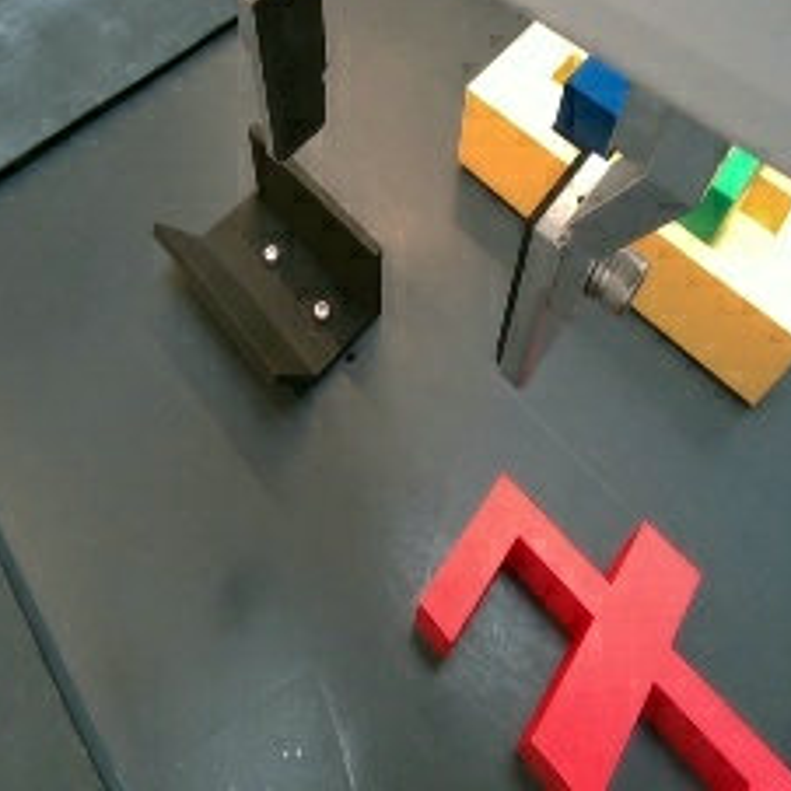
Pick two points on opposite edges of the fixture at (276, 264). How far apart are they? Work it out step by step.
Physical size ~ 11.9 cm
Endpoints: (229, 214), (351, 345)
Size in the image = sqrt((351 - 229)**2 + (345 - 214)**2) = 179 px
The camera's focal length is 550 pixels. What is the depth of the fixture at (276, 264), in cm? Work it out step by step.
Distance from the camera = focal length * physical size / size in the image = 550 * 11.9 / 179 = 36.6 cm
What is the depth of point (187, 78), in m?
0.46
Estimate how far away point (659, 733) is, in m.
0.26
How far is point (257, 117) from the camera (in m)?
0.44
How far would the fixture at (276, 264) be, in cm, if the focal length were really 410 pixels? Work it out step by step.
Distance from the camera = focal length * physical size / size in the image = 410 * 11.9 / 179 = 27.3 cm
